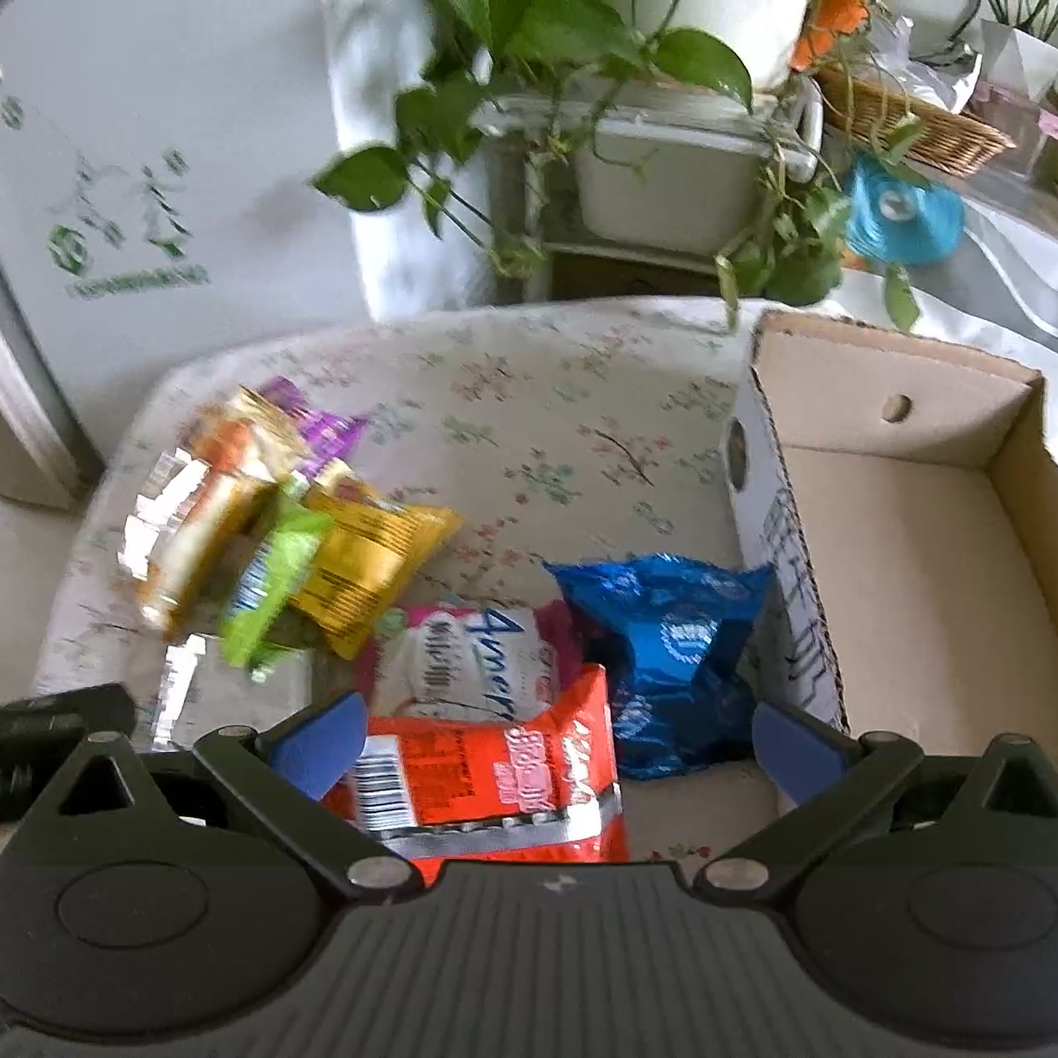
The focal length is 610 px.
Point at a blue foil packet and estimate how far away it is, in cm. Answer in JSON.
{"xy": [669, 622], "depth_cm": 19.6}
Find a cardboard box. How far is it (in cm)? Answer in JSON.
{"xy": [959, 601], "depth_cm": 25.4}
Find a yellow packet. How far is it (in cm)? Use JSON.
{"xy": [380, 541], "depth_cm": 23.7}
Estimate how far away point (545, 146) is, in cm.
30.7
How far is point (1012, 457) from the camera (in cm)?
28.5
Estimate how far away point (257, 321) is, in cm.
42.6
